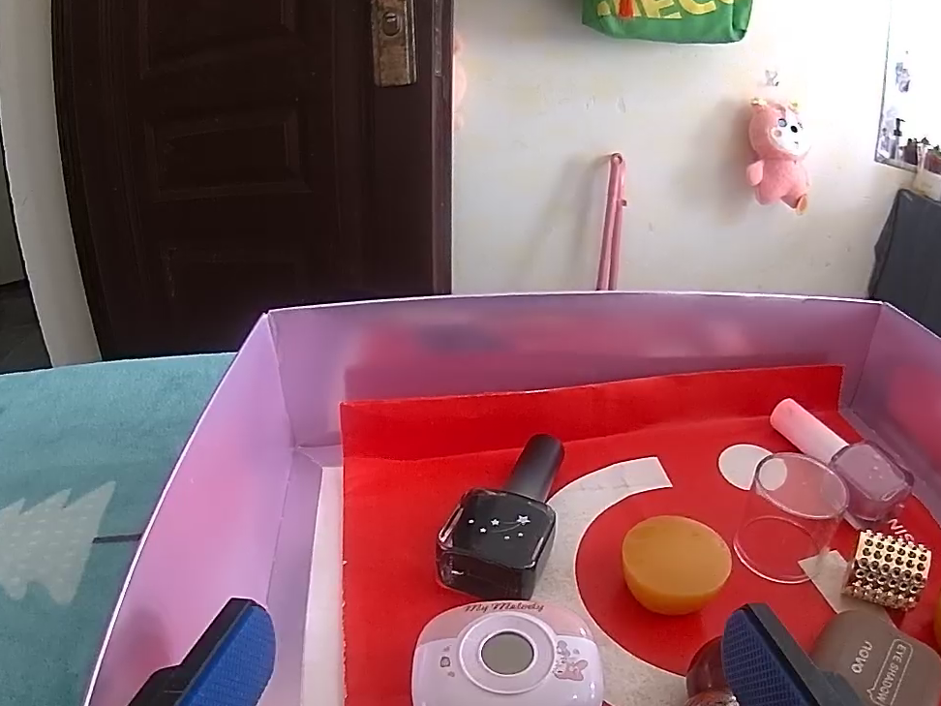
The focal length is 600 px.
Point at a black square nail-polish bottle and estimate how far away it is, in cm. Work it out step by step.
Location: (500, 537)
Edges: (461, 499), (554, 531)
Size in the image = √((554 - 461)² + (531 - 499)²) = 98 px
Physical size ≈ 3.3 cm
Distance from the camera = focal length × physical size / size in the image = 600 × 3.3 / 98 = 20.2 cm
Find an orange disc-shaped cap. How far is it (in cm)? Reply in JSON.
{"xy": [674, 566], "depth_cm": 18.2}
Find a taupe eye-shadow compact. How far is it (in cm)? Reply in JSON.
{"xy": [882, 662], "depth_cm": 14.2}
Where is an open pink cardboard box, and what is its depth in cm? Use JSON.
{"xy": [209, 522], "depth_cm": 15.1}
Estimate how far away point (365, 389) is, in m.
0.247
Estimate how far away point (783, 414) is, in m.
0.255
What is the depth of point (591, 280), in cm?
122.8
